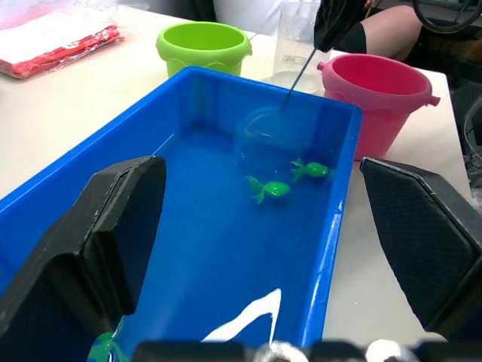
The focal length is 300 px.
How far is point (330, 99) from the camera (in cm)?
27.5
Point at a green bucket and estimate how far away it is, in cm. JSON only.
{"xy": [179, 52], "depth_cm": 30.6}
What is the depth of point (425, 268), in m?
0.066
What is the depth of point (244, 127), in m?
0.308
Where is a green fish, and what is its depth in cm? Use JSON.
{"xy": [313, 169], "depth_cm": 29.0}
